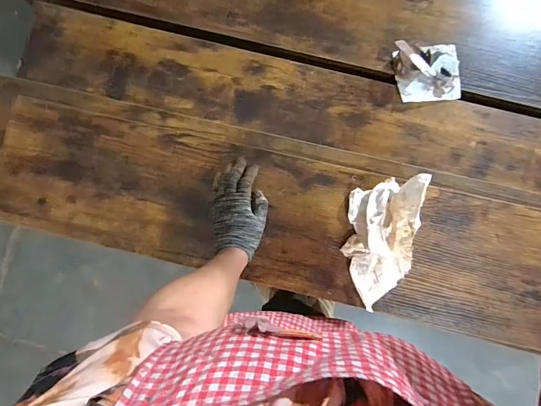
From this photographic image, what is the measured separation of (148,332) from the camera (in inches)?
11.74

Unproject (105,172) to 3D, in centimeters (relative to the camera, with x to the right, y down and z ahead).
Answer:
(-31.0, -5.7, 68.0)

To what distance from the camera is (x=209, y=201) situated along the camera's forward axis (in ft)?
2.185

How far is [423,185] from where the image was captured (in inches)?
21.49

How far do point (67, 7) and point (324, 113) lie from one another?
0.634m

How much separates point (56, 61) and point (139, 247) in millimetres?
505

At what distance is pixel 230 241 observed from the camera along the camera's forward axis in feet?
2.003

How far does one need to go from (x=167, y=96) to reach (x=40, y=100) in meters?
0.251

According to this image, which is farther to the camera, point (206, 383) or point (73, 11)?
point (73, 11)

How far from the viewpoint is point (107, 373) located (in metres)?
0.252

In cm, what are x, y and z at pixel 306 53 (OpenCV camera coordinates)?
(8.4, -34.4, 83.8)

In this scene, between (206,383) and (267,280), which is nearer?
(206,383)

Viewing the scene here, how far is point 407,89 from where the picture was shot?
2.537ft

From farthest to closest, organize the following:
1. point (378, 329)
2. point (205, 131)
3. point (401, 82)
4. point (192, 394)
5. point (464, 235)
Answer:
point (378, 329), point (401, 82), point (205, 131), point (464, 235), point (192, 394)

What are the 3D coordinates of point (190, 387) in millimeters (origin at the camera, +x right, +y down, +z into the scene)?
(-48, 110, 218)

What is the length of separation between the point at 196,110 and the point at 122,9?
280 millimetres

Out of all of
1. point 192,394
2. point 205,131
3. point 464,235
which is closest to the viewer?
point 192,394

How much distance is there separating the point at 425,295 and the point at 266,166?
35.9cm

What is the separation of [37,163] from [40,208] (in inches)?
3.36

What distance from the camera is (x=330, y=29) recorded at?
791 mm

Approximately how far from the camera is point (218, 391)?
8.43 inches

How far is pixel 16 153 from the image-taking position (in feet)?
2.227

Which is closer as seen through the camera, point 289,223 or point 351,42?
point 289,223
